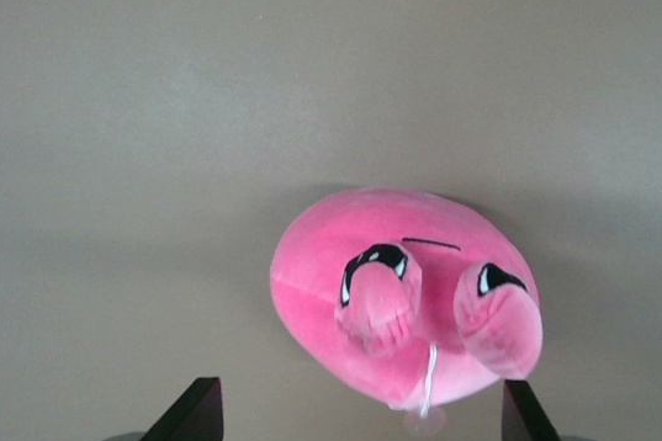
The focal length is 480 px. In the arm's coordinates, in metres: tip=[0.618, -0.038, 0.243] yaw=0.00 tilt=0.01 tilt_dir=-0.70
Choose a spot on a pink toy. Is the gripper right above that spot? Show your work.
Pink toy: at (397, 286)
Going straight down, the gripper lands at: (369, 341)
Offset right in the image ≈ 0.013 m
Offset up in the image ≈ 0.028 m
Image right, in the arm's axes = (cos(yaw), sin(yaw)) = (cos(0.00), sin(0.00)) = (1.000, 0.000)
Image up, in the arm's axes = (-sin(yaw), cos(yaw)) = (0.000, 1.000)
Move = offset right * image right + offset up * image up = 0.013 * (1.000, 0.000) + 0.028 * (0.000, 1.000) = (0.013, 0.028) m
Target = tip + move = (0.618, -0.038) + (0.013, 0.028) = (0.631, -0.010) m
Length of the move = sqrt(0.013^2 + 0.028^2) = 0.031 m
Lined up (within 0.02 m)? 0.031 >= 0.02, so no
